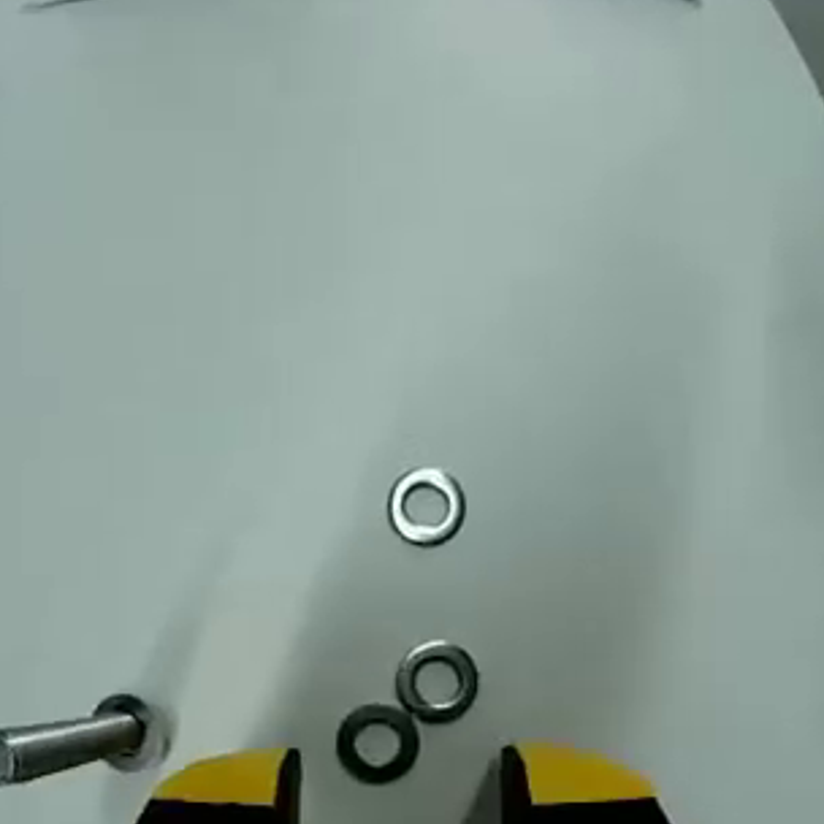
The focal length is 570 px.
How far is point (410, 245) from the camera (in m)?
0.166
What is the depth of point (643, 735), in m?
0.127
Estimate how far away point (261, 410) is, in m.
0.149
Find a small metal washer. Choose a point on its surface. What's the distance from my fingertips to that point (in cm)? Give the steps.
Where the fingertips would meet: at (376, 717), depth ≈ 12.4 cm
Small metal washer: at (440, 651), depth ≈ 13.2 cm
Ahead = object depth - fingertip depth = 13.2 - 12.4 = 0.8 cm
Right of the fingertips ≈ 1.5 cm
Down from the fingertips ≈ -1.4 cm
Total distance = sqrt(ahead^2 + right^2 + down^2) = sqrt(0.8^2 + 1.5^2 + (-1.4)^2) = 2.2 cm
